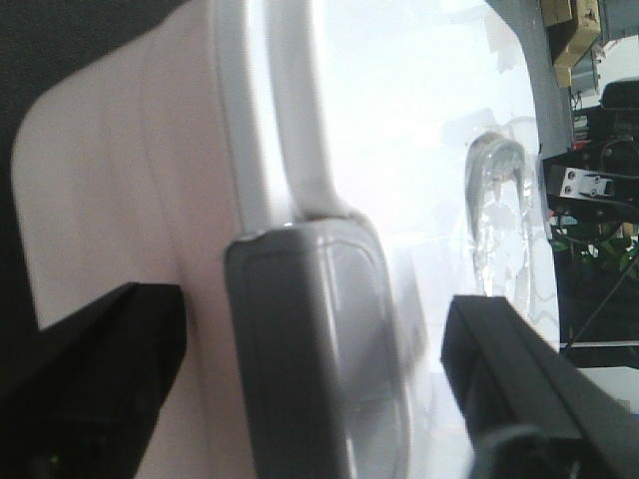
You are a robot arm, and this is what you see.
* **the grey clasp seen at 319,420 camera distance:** 87 millimeters.
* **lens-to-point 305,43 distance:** 90 millimeters.
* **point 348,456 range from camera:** 89 millimeters.
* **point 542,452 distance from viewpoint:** 68 millimeters.
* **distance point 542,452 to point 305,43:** 75 millimeters.
